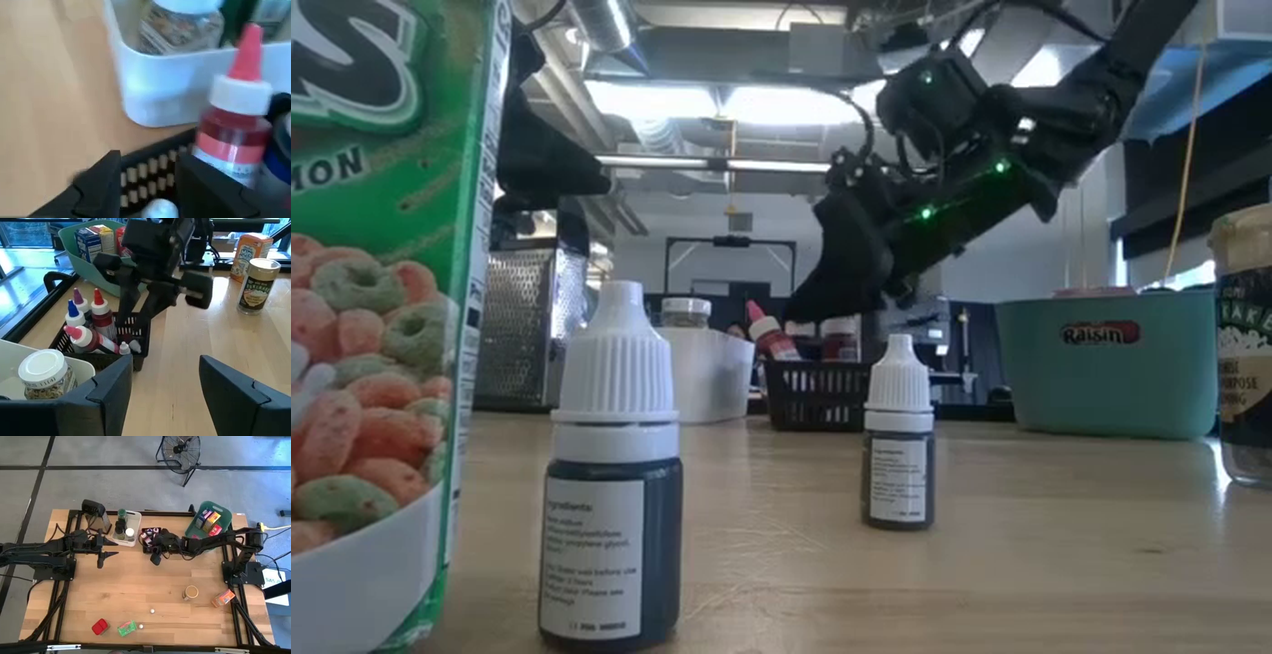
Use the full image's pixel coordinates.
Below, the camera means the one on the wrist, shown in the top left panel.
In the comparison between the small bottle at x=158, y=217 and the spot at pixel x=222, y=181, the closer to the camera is the spot at pixel x=222, y=181.
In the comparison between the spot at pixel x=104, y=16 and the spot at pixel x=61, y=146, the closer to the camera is the spot at pixel x=61, y=146.
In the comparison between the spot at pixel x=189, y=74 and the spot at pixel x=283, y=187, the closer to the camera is the spot at pixel x=283, y=187.
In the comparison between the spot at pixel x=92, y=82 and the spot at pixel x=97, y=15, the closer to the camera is the spot at pixel x=92, y=82.
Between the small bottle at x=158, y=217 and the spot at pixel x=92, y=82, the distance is 0.153 metres.
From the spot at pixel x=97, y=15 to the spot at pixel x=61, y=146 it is 0.185 metres.
